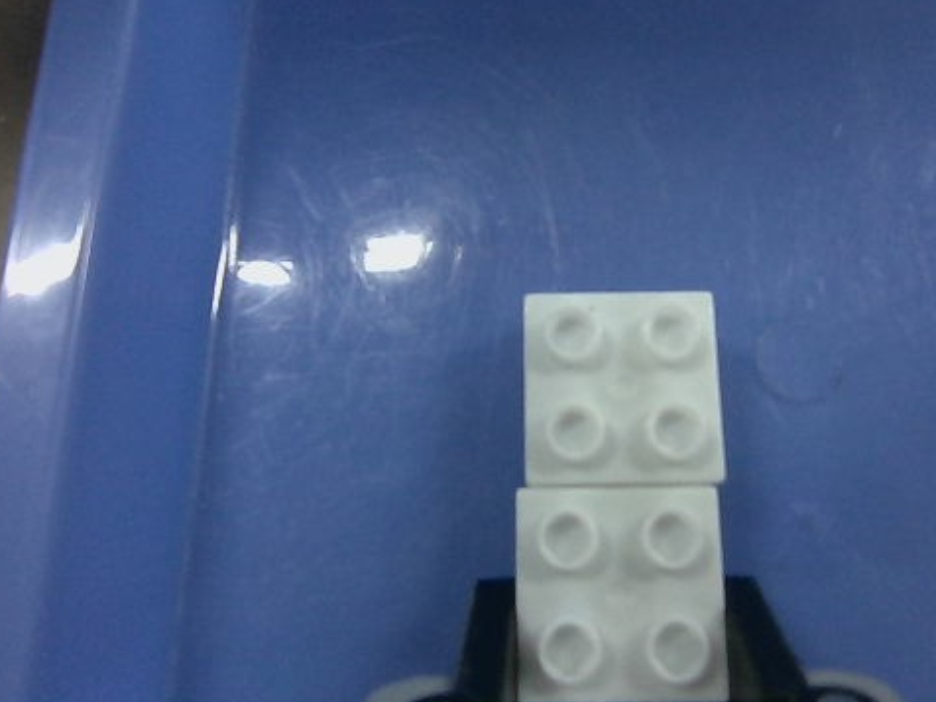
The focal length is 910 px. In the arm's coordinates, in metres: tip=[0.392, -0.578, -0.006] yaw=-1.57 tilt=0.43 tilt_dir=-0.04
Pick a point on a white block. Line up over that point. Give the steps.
White block: at (624, 400)
Going straight down, the gripper lands at: (616, 642)
Offset right in the image ≈ 0.001 m
Offset up in the image ≈ 0.037 m
Image right, in the arm's axes = (cos(yaw), sin(yaw)) = (cos(-1.57), sin(-1.57)) = (0.001, -1.000)
Image up, in the arm's axes = (-sin(yaw), cos(yaw)) = (1.000, 0.001)
Move = offset right · image right + offset up · image up = 0.001 · (0.001, -1.000) + 0.037 · (1.000, 0.001) = (0.037, -0.001) m
New position = tip + move = (0.392, -0.578) + (0.037, -0.001) = (0.429, -0.579) m
Distance to move = √(0.037² + (-0.001)²) = 0.037 m
Lined up before moving (within 0.02 m)? 0.037 ≥ 0.02, so no
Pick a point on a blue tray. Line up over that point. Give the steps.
Blue tray: at (366, 99)
Going straight down, the gripper lands at: (616, 642)
Offset right in the image ≈ -0.047 m
Offset up in the image ≈ 0.104 m
Image right, in the arm's axes = (cos(yaw), sin(yaw)) = (cos(-1.57), sin(-1.57)) = (0.001, -1.000)
Image up, in the arm's axes = (-sin(yaw), cos(yaw)) = (1.000, 0.001)
Move = offset right · image right + offset up · image up = -0.047 · (0.001, -1.000) + 0.104 · (1.000, 0.001) = (0.104, 0.047) m
New position = tip + move = (0.392, -0.578) + (0.104, 0.047) = (0.496, -0.531) m
Distance to move = √(0.104² + 0.047²) = 0.114 m
Lined up before moving (within 0.02 m)? 0.114 ≥ 0.02, so no
